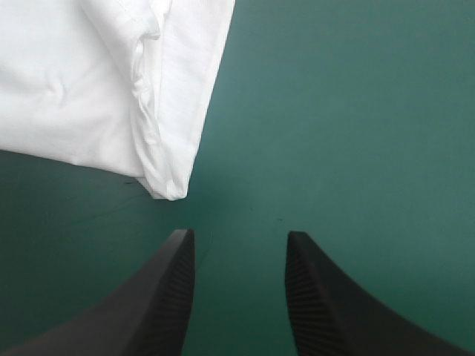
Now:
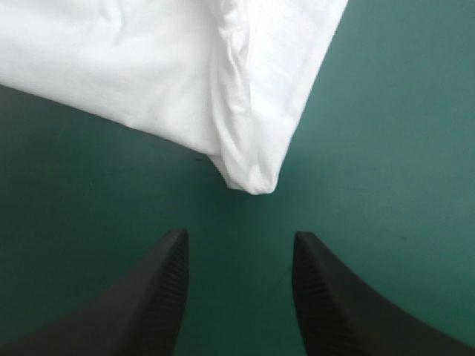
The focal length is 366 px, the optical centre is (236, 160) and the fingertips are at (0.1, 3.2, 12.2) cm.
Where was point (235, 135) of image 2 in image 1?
[152, 159]
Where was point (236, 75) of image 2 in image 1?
[147, 119]
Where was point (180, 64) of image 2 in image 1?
[109, 116]
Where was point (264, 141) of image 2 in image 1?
[175, 162]
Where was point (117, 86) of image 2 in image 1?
[63, 136]
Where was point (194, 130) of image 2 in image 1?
[124, 160]
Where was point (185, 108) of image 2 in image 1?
[115, 146]
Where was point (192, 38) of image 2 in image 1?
[115, 98]
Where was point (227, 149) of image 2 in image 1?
[147, 169]
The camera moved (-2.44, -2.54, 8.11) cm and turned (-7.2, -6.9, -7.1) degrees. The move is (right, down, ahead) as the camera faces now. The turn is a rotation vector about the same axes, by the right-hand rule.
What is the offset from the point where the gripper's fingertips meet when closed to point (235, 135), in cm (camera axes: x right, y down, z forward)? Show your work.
In image 1: (152, 159)
Lens distortion: small
Without the rotation = (152, 159) rotated by (7.2, 6.9, 7.1) degrees = (200, 106)
Parallax in x = 200 - 235 = -35 px
Pixels from centre = 200 - 236 = -36 px
Depth = (focal length · move right - pixels from centre · move ahead) / parallax = (366 · (-2.44) - (-36) · 8.11) / (-35) = (-893.04 - (-291.96)) / (-35) = -601.08 / (-35) = 17.2 cm
Right of the camera = (x - centre x) · depth / focal length = (235 - 236) · 17.2 / 366 = 0.0 cm
Down from the camera = (y - centre y) · depth / focal length = (135 - 160) · 17.2 / 366 = -1.2 cm
Offset = (right, down, depth) - fingertips = (0.0, -1.2, 17.2) - (0.1, 3.2, 12.2) = (-0.1, -4.4, 5.0) cm
Would closing now pinch that exact spot? no
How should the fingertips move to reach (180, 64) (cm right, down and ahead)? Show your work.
In image 1: (109, 116)
Lens distortion: small
Without the rotation = (109, 116) rotated by (7.2, 6.9, 7.1) degrees = (163, 58)
Parallax in x = 163 - 180 = -17 px
Pixels from centre = 163 - 236 = -73 px
Depth = (focal length · move right - pixels from centre · move ahead) / parallax = (366 · (-2.44) - (-73) · 8.11) / (-17) = (-893.04 - (-592.03)) / (-17) = -301.01 / (-17) = 17.7 cm
Right of the camera = (x - centre x) · depth / focal length = (180 - 236) · 17.7 / 366 = -2.7 cm
Down from the camera = (y - centre y) · depth / focal length = (64 - 160) · 17.7 / 366 = -4.6 cm
Offset = (right, down, depth) - fingertips = (-2.7, -4.6, 17.7) - (0.1, 3.2, 12.2) = (-2.8, -7.8, 5.5) cm
Would closing now pinch that exact spot? no
